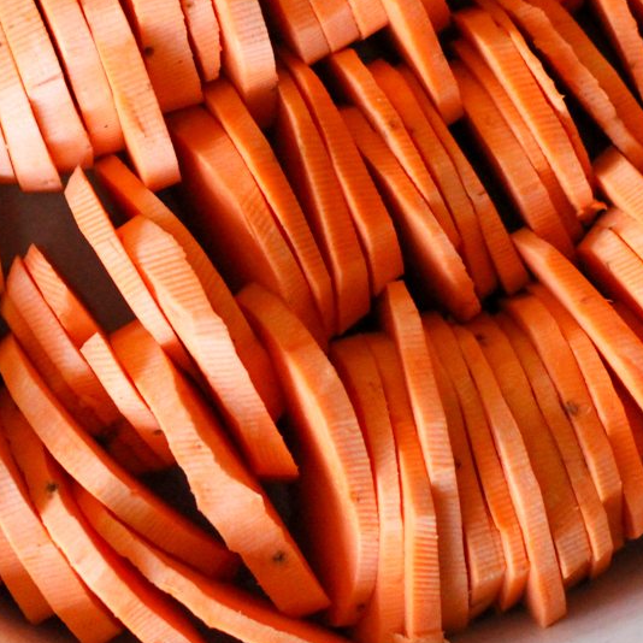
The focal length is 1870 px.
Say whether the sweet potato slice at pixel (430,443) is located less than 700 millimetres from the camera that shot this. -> Yes
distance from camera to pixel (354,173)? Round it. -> 14 inches
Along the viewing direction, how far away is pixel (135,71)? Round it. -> 13 inches
